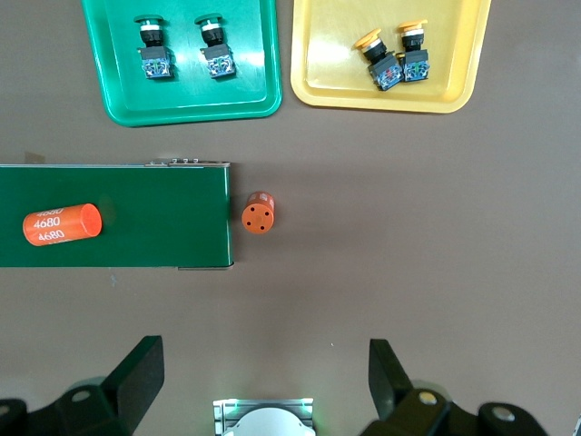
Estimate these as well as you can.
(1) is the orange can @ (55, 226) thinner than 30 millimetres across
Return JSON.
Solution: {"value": false}
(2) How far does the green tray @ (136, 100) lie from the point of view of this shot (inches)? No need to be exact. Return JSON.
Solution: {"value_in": 20}
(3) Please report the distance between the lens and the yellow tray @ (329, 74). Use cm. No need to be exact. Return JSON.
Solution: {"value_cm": 52}
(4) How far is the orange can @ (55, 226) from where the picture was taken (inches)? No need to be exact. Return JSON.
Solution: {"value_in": 18}
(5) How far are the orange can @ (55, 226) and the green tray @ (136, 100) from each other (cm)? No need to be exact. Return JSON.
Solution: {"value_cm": 21}
